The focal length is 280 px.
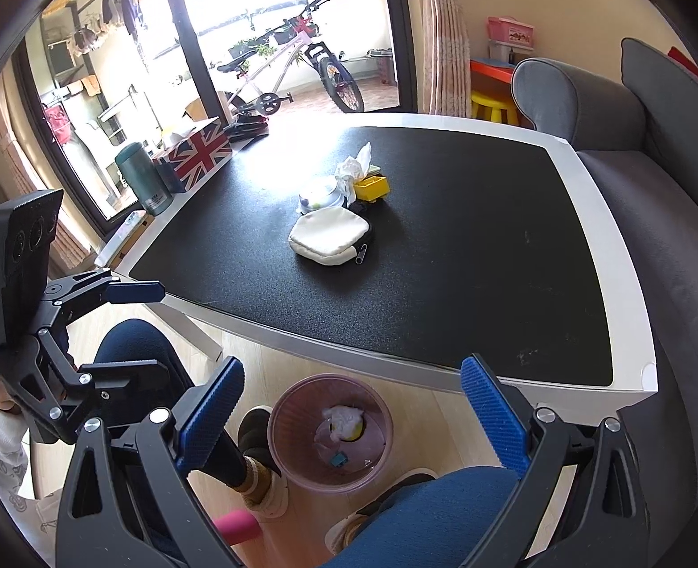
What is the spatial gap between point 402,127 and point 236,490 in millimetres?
802

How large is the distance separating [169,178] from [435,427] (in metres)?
0.797

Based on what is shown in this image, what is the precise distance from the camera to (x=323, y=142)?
47.7cm

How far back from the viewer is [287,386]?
2.218 ft

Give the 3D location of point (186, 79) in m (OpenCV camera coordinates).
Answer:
(-1.726, -2.162, 1.908)

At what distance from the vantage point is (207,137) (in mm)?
473

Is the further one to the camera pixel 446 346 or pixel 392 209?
pixel 392 209

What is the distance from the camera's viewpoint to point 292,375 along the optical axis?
693 mm

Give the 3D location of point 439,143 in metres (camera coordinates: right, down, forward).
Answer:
(0.157, -0.242, 0.412)

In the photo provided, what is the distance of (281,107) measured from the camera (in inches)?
57.60

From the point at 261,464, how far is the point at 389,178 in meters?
0.585

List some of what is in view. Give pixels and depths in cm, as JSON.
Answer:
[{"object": "union jack tissue box", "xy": [195, 155], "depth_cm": 46.2}, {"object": "crumpled white tissue", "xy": [343, 420], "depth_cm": 54.9}, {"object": "dark green flask", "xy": [143, 180], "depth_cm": 38.9}]

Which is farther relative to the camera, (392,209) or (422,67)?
(422,67)

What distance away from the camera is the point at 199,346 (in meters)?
0.677

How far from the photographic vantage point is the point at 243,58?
114.7cm

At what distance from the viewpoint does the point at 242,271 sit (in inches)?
11.80

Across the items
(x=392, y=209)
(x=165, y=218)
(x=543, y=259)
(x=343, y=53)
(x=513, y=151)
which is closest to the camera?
(x=543, y=259)

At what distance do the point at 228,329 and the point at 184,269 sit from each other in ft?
0.397
